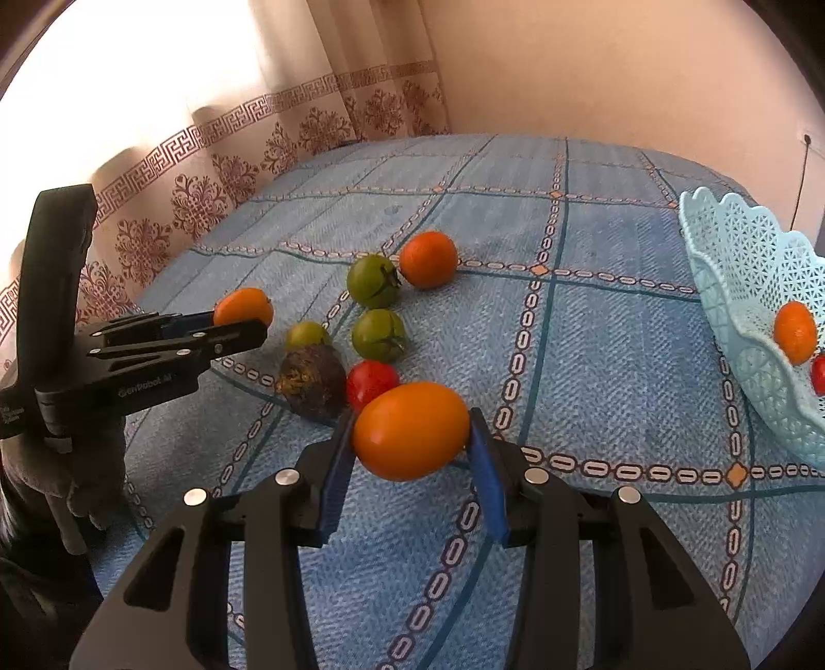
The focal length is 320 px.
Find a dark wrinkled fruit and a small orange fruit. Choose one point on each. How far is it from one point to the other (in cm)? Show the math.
Dark wrinkled fruit: at (310, 382), depth: about 14.4 cm
Small orange fruit: at (428, 259), depth: about 19.1 cm
Gap across the image: about 9.1 cm
Depth gap = 19.1 - 14.4 = 4.7 cm
Distance = sqrt(gap across the image^2 + depth gap^2) = sqrt(9.1^2 + 4.7^2) = 10.2 cm
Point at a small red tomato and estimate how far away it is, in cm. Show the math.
Pixel: (370, 378)
Edge pixels: (346, 396), (390, 365)
Size in the image = sqrt((390 - 346)^2 + (396 - 365)^2) = 54 px
True size: about 2.5 cm
Depth = focal length * true size / size in the image = 320 * 2.5 / 54 = 14.8 cm
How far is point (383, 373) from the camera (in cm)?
14.6
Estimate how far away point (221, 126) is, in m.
0.436
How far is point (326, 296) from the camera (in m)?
0.233
